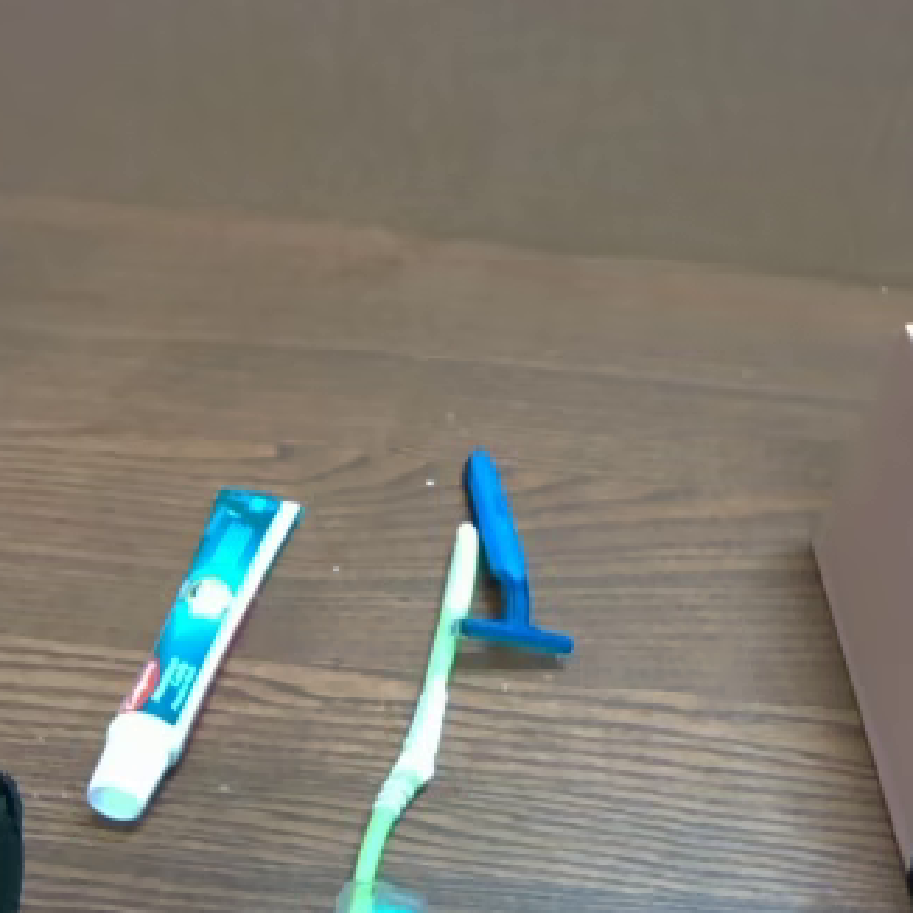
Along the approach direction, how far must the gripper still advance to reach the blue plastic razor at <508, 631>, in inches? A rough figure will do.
Around 8 in to go.

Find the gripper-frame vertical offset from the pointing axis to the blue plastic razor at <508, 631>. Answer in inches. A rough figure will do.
Move 4 in down.

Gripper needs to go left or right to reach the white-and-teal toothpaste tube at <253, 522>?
Confirmed: left.

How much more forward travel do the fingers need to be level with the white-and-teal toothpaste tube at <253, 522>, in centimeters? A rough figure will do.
That'd be 23 cm.

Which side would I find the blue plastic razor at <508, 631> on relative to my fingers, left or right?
For the blue plastic razor at <508, 631>, it's right.

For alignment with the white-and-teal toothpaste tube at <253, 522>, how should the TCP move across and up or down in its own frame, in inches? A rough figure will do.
Move 3 in left and 3 in down.

